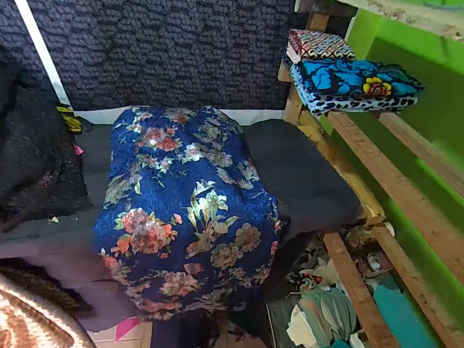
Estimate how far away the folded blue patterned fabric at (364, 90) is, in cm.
62.2
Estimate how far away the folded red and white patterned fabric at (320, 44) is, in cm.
72.0
